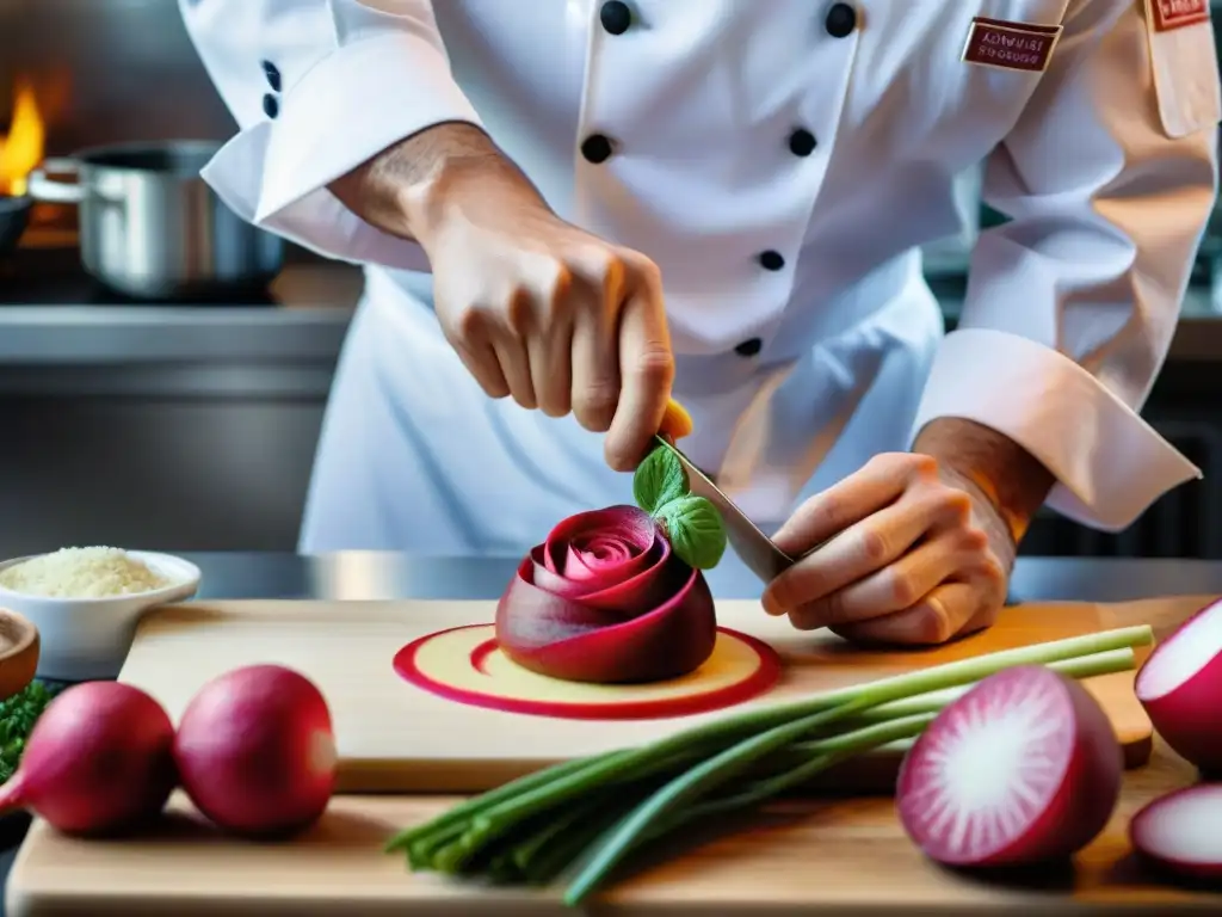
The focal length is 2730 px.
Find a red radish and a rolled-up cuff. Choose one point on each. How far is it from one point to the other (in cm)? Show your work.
Red radish: at (1011, 771), depth ≈ 106.5 cm
Rolled-up cuff: at (1055, 424), depth ≈ 147.3 cm
Gap across the image ≈ 16.4 cm
Depth gap = 147.3 - 106.5 = 40.8 cm
Total distance = √(gap across the image² + depth gap²) = √(16.4² + 40.8²) = 44.0 cm
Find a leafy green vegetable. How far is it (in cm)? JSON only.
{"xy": [711, 768], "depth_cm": 109.8}
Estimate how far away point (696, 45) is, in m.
1.484
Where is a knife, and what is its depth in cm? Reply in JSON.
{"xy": [735, 523], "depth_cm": 131.5}
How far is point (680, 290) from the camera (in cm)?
159.1
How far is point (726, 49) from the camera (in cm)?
149.1
